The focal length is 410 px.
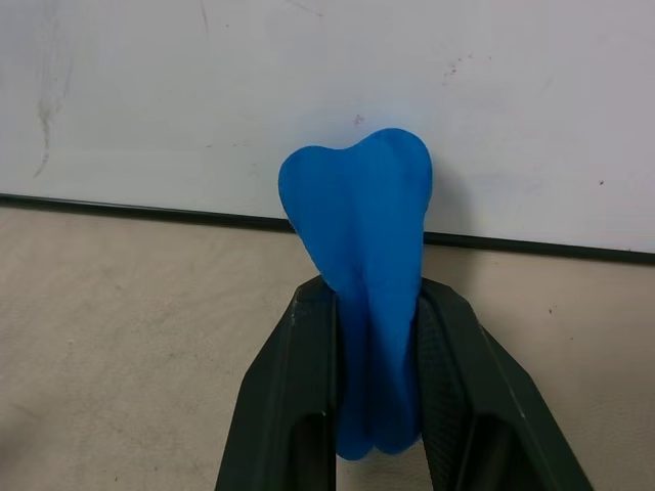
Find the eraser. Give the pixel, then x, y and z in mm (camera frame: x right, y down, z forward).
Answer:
(360,234), at (8, -2, 88)

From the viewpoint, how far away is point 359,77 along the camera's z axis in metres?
0.10

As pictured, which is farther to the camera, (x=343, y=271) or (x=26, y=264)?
(x=26, y=264)

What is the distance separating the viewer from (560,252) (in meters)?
0.12

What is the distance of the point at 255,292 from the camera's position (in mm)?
122

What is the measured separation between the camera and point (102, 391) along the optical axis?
11.4 cm

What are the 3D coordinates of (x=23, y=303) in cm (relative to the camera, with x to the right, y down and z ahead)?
(-9.4, 1.8, 12.6)

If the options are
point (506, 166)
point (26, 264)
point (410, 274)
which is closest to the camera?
point (410, 274)

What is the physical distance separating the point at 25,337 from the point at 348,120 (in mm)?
116

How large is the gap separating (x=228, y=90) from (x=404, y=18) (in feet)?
0.15

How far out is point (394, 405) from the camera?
3.16 inches

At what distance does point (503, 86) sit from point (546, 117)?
0.01 metres

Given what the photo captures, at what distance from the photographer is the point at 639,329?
10.7cm

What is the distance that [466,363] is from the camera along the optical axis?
64 millimetres

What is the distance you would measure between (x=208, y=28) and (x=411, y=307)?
3.17 inches

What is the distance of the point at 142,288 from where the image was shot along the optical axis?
4.93 inches

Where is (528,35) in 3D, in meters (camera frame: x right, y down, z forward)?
(0.045, -0.046, 0.087)

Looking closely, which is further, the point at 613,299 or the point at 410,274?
the point at 613,299
